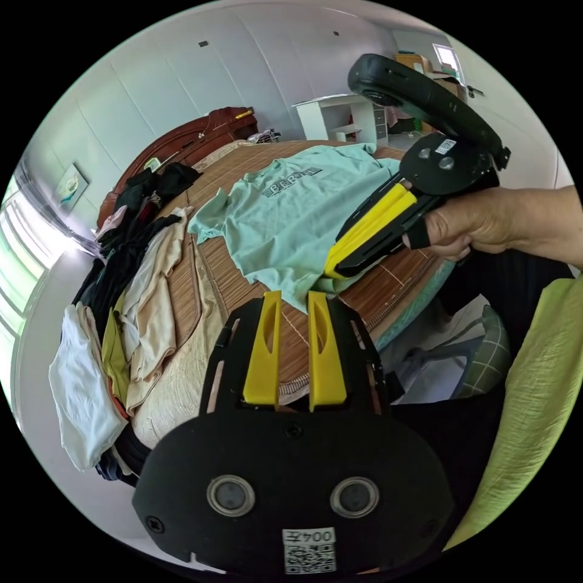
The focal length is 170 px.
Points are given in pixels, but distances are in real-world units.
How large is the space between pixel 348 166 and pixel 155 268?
0.630m

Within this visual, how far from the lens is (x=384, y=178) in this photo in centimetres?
27.6

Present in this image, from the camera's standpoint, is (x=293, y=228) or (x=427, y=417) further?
(x=293, y=228)

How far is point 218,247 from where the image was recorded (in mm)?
374

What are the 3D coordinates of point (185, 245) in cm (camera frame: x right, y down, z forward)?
(-33.4, -15.9, 45.4)

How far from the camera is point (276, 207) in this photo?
0.376m

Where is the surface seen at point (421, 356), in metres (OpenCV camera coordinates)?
(0.418, 0.192, 0.448)

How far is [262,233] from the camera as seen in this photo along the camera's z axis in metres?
0.334

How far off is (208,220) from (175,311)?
26.0 cm

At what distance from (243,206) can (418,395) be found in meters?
0.906

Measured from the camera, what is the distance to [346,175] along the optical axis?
14.38 inches

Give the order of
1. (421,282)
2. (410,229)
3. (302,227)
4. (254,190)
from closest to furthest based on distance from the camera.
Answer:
1. (410,229)
2. (421,282)
3. (302,227)
4. (254,190)

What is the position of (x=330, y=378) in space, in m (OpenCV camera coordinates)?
(0.016, 0.034, 0.068)

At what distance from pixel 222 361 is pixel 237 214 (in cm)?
43.0

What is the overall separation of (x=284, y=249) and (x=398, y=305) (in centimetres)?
17.2

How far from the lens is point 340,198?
9.94 inches

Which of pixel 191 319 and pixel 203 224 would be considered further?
pixel 203 224

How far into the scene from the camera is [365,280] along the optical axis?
0.609 ft

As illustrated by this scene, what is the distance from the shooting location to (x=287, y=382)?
0.164 metres

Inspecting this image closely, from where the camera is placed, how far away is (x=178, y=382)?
0.606 ft

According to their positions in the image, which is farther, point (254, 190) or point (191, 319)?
point (254, 190)

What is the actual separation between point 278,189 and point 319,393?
0.505 metres

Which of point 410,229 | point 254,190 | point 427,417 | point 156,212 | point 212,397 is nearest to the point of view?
point 212,397
